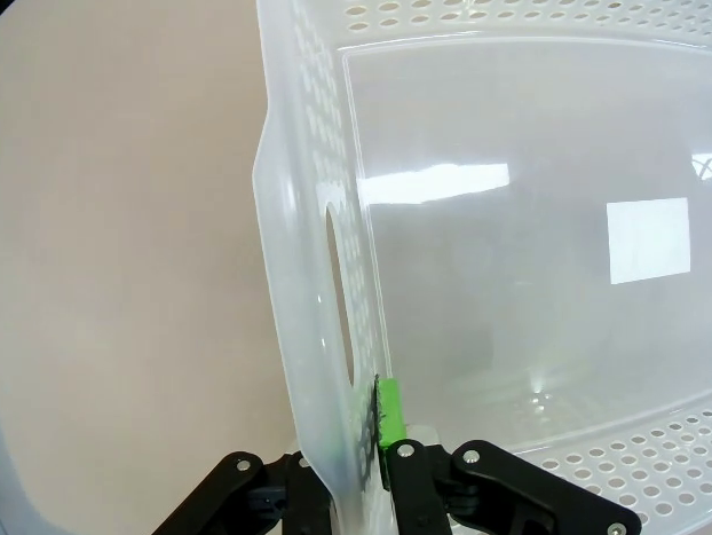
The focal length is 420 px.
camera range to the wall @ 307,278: 3.6 inches
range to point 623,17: 5.9 inches
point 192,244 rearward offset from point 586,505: 6.3 inches
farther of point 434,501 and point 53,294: Point 53,294
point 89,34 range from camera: 9.2 inches
